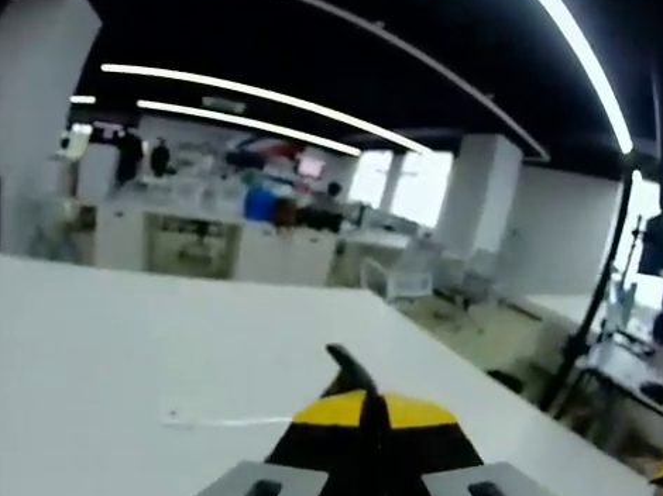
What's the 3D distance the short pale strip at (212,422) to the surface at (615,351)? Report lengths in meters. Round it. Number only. 1.0
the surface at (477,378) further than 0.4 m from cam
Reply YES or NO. YES
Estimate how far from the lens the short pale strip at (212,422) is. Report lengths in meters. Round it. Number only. 0.4
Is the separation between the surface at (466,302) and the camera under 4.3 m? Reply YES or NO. YES
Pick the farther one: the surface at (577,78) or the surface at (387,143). surface at (387,143)
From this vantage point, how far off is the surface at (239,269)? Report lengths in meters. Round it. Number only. 2.2
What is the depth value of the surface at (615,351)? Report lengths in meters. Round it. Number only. 0.5
